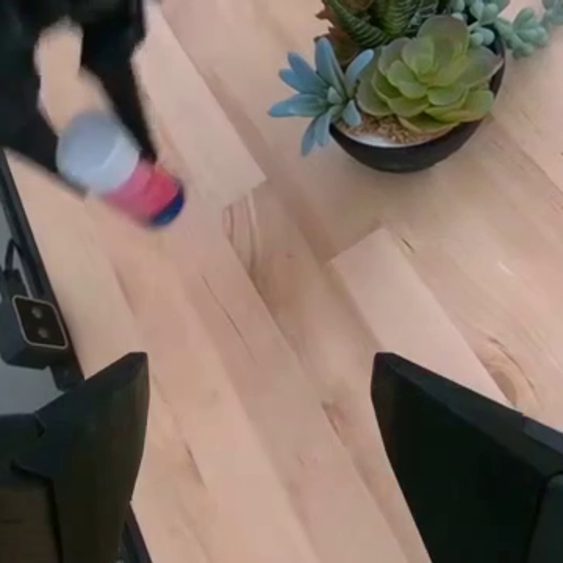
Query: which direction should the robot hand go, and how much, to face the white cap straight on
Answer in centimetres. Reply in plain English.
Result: The planar move that aligns the end effector with the white cap is 7.0 cm to the left and 3.0 cm up.
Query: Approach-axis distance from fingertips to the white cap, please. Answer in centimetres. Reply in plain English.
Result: The forward offset of the white cap from the gripper's fingertips along the approach axis is 14.8 cm.
